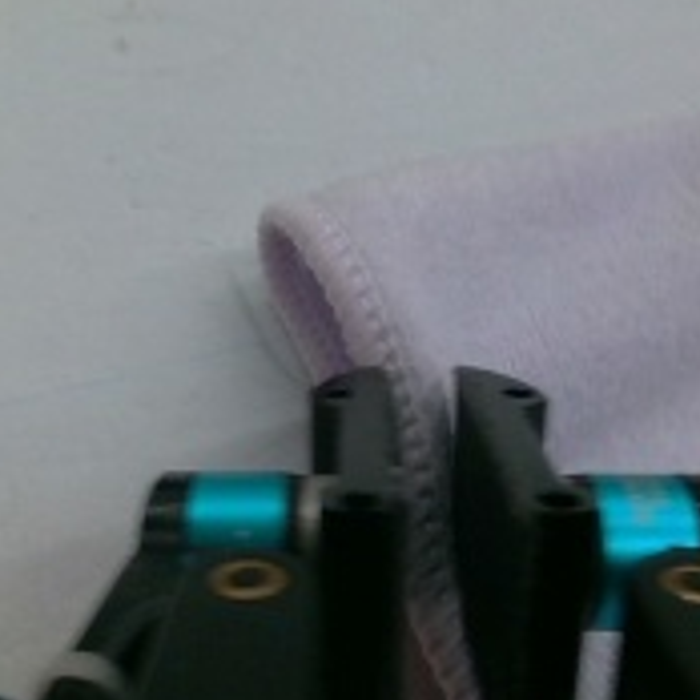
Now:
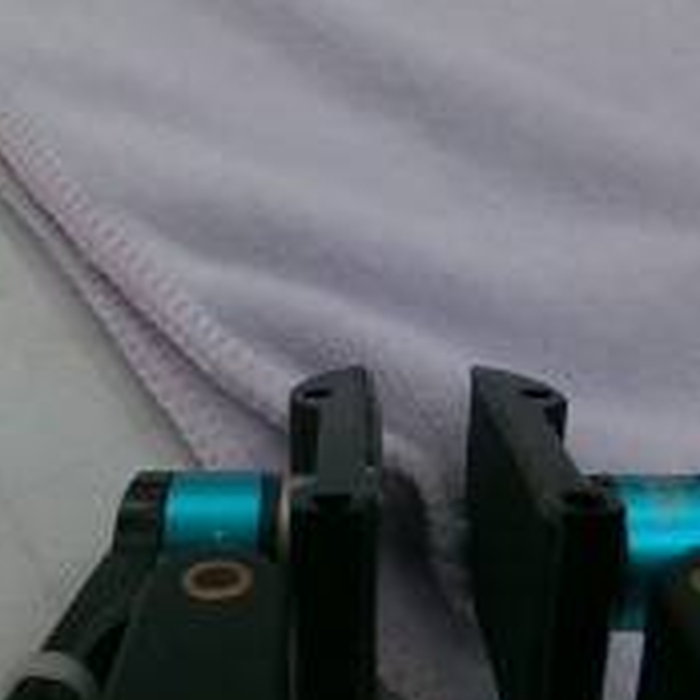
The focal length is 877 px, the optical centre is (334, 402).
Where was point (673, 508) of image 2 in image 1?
moved
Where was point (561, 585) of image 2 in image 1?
on the gripper
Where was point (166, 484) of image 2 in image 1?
on the gripper
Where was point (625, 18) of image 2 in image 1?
out of view
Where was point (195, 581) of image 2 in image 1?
on the gripper
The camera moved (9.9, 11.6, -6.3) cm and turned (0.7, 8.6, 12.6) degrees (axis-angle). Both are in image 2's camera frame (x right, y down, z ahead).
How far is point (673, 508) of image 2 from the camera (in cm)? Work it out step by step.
Match in image 1: it moved, so can't triangulate
Estimated depth ~ 8.1 cm
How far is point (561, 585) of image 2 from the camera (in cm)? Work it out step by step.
Match in image 1: it moves with the camera, so can't triangulate
Estimated depth ~ 7.5 cm
